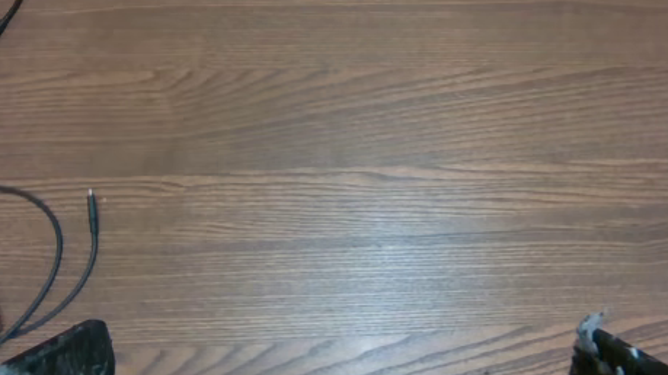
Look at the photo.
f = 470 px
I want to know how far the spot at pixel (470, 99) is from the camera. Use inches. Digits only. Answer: 20.3
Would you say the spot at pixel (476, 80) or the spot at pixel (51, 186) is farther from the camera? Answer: spot at pixel (476, 80)
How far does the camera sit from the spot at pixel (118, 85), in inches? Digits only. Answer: 19.6
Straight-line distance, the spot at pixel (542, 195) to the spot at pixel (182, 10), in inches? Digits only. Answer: 17.4
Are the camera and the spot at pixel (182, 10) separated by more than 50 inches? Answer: no
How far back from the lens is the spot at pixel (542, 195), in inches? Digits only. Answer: 18.7
